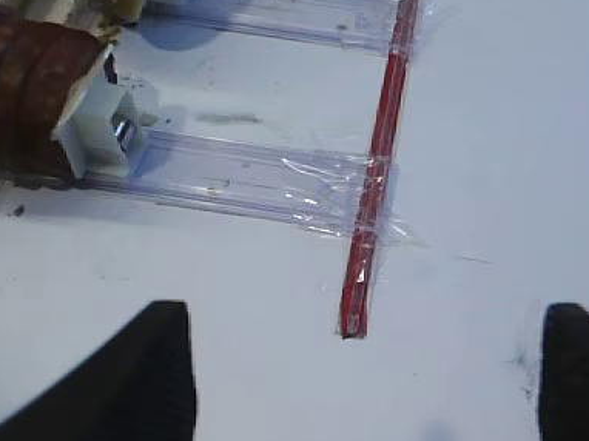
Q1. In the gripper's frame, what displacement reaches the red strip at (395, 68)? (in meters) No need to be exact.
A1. right: 0.02 m, down: 0.03 m, forward: 0.27 m

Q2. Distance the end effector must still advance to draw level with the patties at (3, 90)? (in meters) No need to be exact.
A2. 0.18 m

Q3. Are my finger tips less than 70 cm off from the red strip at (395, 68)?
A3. yep

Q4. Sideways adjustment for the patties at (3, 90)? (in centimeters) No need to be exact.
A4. left: 14 cm

